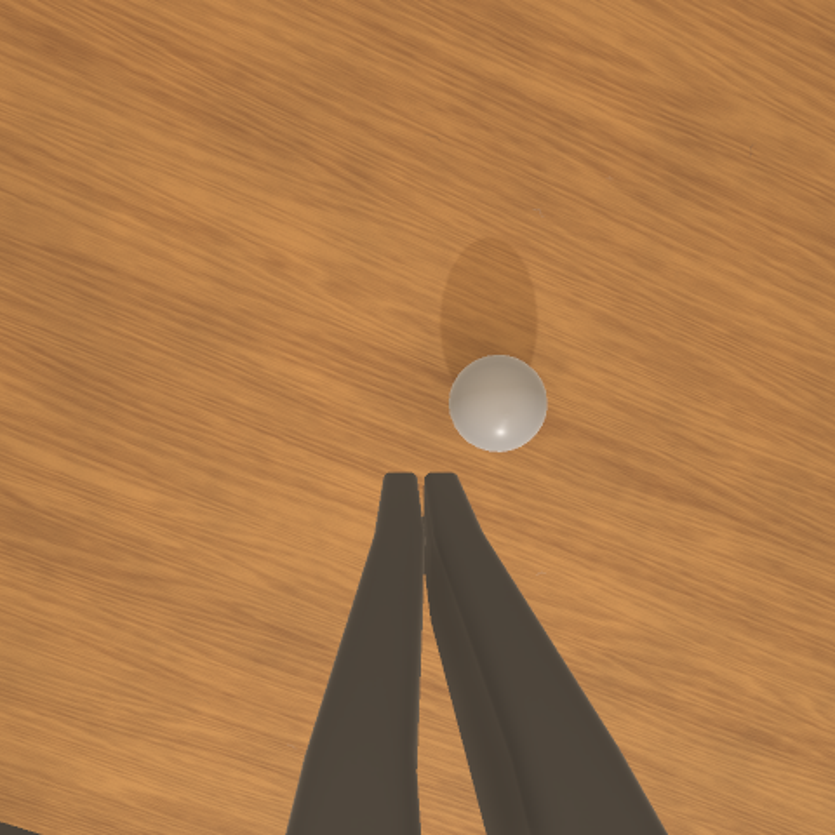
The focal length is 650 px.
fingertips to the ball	12.5 centimeters
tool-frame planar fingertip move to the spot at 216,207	left by 8.0 centimeters, up by 6.6 centimeters
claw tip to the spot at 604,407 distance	18.9 centimeters
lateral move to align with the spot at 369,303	left by 1.3 centimeters
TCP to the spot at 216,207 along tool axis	16.5 centimeters
